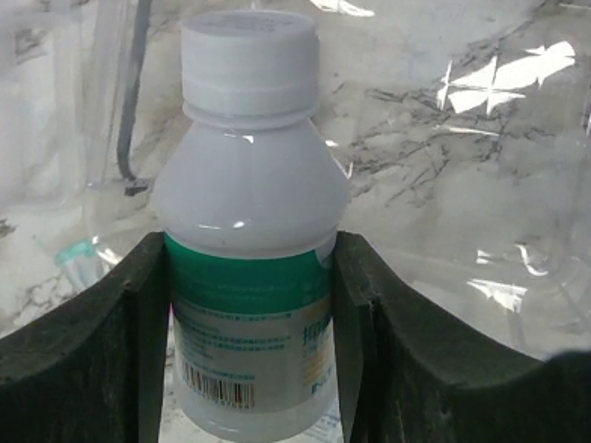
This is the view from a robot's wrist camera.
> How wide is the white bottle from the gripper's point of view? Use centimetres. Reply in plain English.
The physical width of the white bottle comes out to 3.7 centimeters.
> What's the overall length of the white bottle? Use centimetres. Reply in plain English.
The longest visible dimension of the white bottle is 10.0 centimeters.
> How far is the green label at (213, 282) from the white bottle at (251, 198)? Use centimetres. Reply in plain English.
From the green label at (213, 282) to the white bottle at (251, 198) it is 2.1 centimeters.
